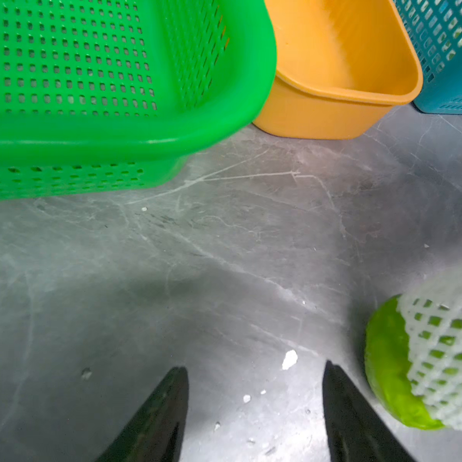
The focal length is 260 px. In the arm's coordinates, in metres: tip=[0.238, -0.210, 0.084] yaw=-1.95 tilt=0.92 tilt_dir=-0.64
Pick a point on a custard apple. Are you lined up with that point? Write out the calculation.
Custard apple: at (386, 360)
Going straight down, the gripper lands at: (222, 368)
Error right in the image ≈ 0.091 m
Error up in the image ≈ 0.005 m
Image right, in the arm's axes = (cos(yaw), sin(yaw)) = (cos(-1.95), sin(-1.95)) = (-0.370, -0.929)
Image up, in the arm's axes = (-sin(yaw), cos(yaw)) = (0.929, -0.370)
Move = error right × image right + error up × image up = 0.091 × (-0.370, -0.929) + 0.005 × (0.929, -0.370) = (-0.029, -0.086) m
Target = tip + move = (0.238, -0.210) + (-0.029, -0.086) = (0.209, -0.296) m
Distance to move = √((-0.029)² + (-0.086)²) = 0.091 m
Lined up (within 0.02 m)? 0.091 ≥ 0.02, so no
